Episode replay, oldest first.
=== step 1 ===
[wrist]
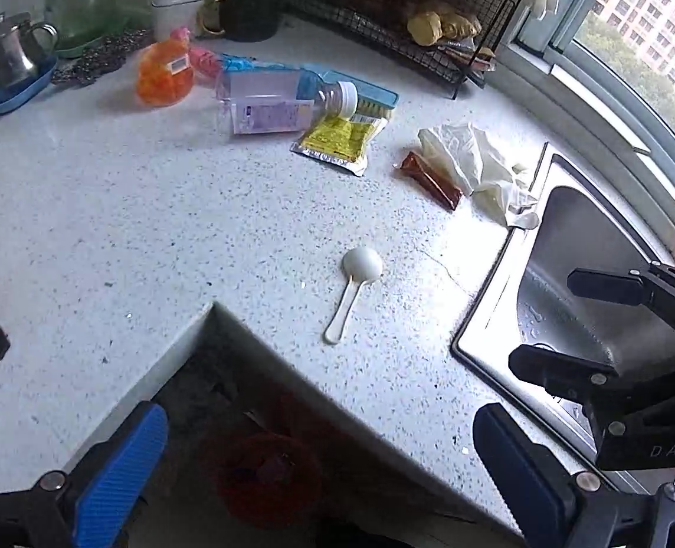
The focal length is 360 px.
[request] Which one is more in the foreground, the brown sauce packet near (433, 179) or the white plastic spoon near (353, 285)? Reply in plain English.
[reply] The white plastic spoon is in front.
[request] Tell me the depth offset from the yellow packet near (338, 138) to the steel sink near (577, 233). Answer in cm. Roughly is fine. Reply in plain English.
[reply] Something like 13 cm.
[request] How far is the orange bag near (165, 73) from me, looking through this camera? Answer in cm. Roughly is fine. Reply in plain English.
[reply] Somewhere near 29 cm.
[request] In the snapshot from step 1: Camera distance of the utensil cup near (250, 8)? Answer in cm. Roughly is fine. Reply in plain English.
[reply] Around 37 cm.
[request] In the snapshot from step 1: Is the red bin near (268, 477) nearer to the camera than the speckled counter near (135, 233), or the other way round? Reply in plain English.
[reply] The speckled counter is nearer.
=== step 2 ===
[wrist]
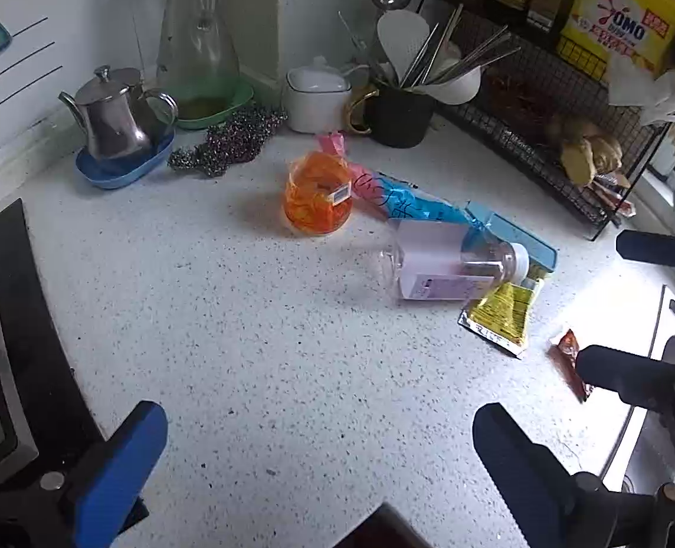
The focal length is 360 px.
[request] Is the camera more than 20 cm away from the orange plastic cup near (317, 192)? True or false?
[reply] true
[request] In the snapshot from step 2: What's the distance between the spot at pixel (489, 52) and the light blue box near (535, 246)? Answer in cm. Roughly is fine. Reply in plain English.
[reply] Approximately 23 cm.
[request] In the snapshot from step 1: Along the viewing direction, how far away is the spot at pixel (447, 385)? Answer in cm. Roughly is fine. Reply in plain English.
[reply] About 24 cm.
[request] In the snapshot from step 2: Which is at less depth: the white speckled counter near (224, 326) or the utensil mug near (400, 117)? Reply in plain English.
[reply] The white speckled counter is closer.
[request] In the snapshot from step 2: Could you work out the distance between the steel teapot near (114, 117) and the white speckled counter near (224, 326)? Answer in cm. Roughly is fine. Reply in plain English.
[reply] roughly 26 cm
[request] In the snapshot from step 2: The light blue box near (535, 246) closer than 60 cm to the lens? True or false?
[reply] true
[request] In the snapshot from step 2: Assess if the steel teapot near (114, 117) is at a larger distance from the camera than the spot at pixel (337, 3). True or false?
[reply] false
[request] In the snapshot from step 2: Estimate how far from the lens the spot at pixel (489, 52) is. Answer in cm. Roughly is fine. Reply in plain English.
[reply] Looks like 34 cm.
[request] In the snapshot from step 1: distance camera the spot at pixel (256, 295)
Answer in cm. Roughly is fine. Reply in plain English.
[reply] Roughly 24 cm.
